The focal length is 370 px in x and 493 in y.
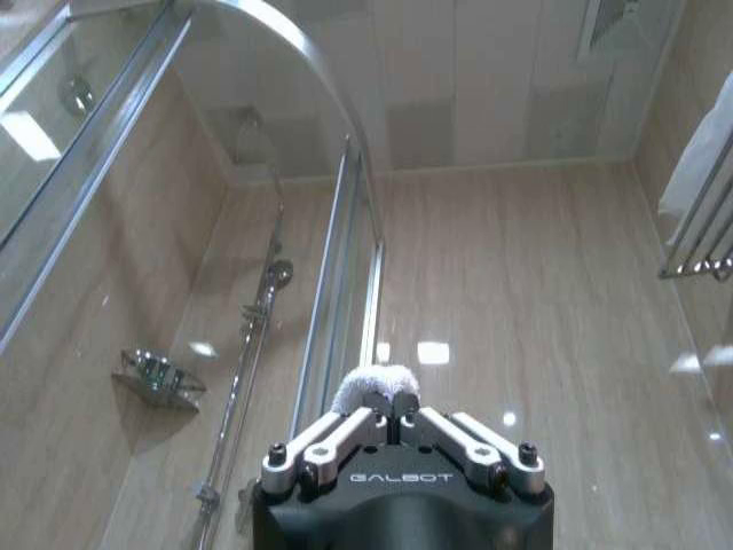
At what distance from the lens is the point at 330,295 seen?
1.055 metres

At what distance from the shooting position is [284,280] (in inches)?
62.76

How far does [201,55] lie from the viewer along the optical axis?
153.4 cm

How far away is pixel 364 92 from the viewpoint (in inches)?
62.72

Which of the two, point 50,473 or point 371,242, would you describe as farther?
point 371,242

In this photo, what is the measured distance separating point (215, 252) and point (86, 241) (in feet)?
1.924

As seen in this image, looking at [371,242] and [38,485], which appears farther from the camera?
[371,242]

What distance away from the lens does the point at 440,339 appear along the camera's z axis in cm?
138.5

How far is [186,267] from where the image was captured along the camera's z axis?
1.627 m

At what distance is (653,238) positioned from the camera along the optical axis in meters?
1.411

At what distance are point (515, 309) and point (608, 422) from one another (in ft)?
1.295

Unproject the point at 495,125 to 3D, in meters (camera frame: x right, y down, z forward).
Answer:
(0.538, -0.505, 1.602)

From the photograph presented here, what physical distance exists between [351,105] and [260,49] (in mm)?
487

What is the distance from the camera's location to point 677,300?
4.210 ft

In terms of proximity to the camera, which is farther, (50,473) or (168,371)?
(168,371)

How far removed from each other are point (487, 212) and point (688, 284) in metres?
0.714

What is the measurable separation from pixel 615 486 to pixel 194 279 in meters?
1.689

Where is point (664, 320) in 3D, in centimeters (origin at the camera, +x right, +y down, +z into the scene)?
(100.4, 9.9, 126.1)

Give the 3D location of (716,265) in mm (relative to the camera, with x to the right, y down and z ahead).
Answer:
(920, -32, 985)

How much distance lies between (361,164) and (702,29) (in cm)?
114.6

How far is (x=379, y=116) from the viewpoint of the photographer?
1651 mm
